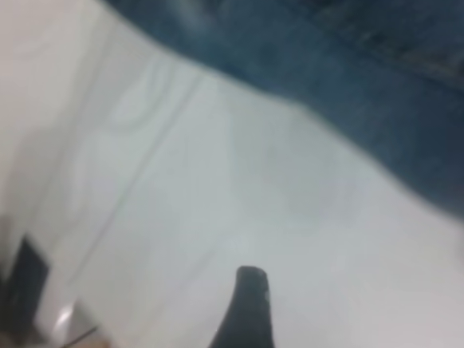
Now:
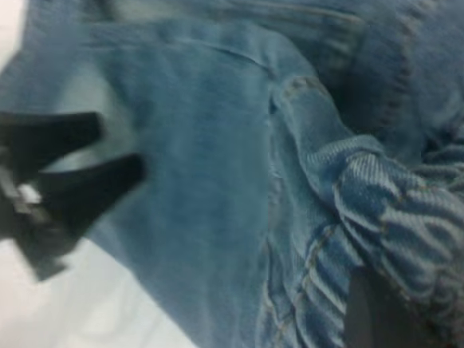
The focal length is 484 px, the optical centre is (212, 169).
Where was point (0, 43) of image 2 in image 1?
out of view
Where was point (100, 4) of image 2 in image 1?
out of view
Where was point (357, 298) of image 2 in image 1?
on the gripper
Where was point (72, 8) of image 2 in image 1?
out of view
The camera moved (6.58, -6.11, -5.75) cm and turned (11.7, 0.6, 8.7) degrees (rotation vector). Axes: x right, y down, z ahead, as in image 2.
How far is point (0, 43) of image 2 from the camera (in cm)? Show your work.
In image 1: out of view, so can't triangulate
Estimated depth ≈ 53.9 cm
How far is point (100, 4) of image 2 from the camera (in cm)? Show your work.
In image 1: out of view, so can't triangulate
Estimated depth ≈ 41.0 cm
